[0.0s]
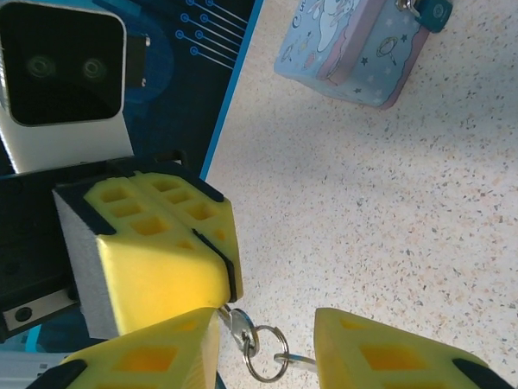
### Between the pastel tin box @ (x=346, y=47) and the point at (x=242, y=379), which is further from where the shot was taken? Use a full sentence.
Comparing the pastel tin box @ (x=346, y=47) and the point at (x=242, y=379), the more distant object is the point at (x=242, y=379).

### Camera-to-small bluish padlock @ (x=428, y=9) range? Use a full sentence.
The small bluish padlock @ (x=428, y=9) appears at a camera distance of 27.7 cm.

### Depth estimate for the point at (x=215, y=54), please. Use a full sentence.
The camera sees the point at (x=215, y=54) at a depth of 76.4 cm.

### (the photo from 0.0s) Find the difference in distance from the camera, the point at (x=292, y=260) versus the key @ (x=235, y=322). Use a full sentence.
Behind the key @ (x=235, y=322), at a greater camera distance, sits the point at (x=292, y=260), by 28.5 cm.

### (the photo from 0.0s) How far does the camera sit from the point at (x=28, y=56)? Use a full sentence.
From the lens, the point at (x=28, y=56) is about 11.5 cm away.

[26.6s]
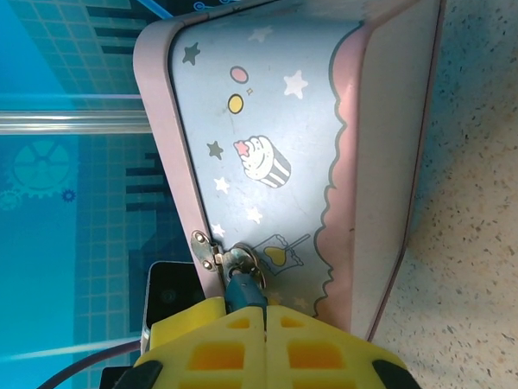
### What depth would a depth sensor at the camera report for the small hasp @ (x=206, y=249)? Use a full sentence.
The distance between the lens and the small hasp @ (x=206, y=249) is 13.9 cm.

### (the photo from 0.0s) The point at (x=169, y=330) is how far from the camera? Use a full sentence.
Judging by eye, the point at (x=169, y=330) is 7.6 cm from the camera.

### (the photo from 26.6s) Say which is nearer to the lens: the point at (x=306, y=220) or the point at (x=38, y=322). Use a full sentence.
Looking at the point at (x=306, y=220) and the point at (x=38, y=322), the camera sits closer to the point at (x=306, y=220).

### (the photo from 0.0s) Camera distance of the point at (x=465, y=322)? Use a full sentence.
The range from the camera to the point at (x=465, y=322) is 21.2 cm.

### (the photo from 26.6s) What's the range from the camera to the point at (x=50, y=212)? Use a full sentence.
The point at (x=50, y=212) appears at a camera distance of 75.2 cm.

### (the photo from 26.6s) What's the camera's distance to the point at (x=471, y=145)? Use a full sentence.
The z-distance from the camera to the point at (x=471, y=145) is 18.1 cm.

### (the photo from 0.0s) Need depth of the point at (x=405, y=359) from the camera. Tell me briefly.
The depth of the point at (x=405, y=359) is 6.9 cm.

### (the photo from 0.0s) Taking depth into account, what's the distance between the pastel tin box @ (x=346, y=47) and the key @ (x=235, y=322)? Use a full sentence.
Measured in 3D, the distance from the pastel tin box @ (x=346, y=47) to the key @ (x=235, y=322) is 24.7 cm.

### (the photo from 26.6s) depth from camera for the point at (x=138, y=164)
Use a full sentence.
Measured from the camera, the point at (x=138, y=164) is 81.2 cm away.

